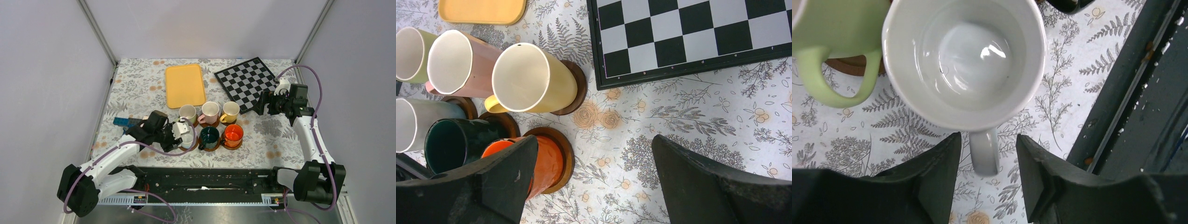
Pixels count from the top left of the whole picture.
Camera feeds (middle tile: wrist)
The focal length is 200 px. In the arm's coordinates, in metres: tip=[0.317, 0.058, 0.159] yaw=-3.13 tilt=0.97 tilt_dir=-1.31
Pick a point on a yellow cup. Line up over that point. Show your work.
Yellow cup: at (557, 86)
Spot straight below the gripper: (631, 132)
Offset right in the image ≈ -0.070 m
Offset up in the image ≈ 0.056 m
Image right, in the arm's axes = (cos(yaw), sin(yaw)) = (cos(-3.13), sin(-3.13)) = (-1.000, -0.012)
Image up, in the arm's axes = (-sin(yaw), cos(yaw)) = (0.012, -1.000)
Move = offset right × image right + offset up × image up = -0.070 × (-1.000, -0.012) + 0.056 × (0.012, -1.000) = (0.071, -0.055) m
Target = tip + move = (0.317, 0.058) + (0.071, -0.055) = (0.388, 0.003) m
Distance to move = √(0.071² + (-0.055)²) = 0.090 m
Lined up before moving (within 0.02 m)? 0.090 ≥ 0.02, so no
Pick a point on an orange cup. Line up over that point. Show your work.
Orange cup: at (549, 162)
Spot straight below the gripper: (631, 132)
Offset right in the image ≈ -0.099 m
Offset up in the image ≈ -0.039 m
Image right, in the arm's axes = (cos(yaw), sin(yaw)) = (cos(-3.13), sin(-3.13)) = (-1.000, -0.012)
Image up, in the arm's axes = (-sin(yaw), cos(yaw)) = (0.012, -1.000)
Move = offset right × image right + offset up × image up = -0.099 × (-1.000, -0.012) + (-0.039) × (0.012, -1.000) = (0.099, 0.040) m
Target = tip + move = (0.317, 0.058) + (0.099, 0.040) = (0.416, 0.098) m
Distance to move = √(0.099² + 0.040²) = 0.107 m
Lined up before moving (within 0.02 m)? 0.107 ≥ 0.02, so no
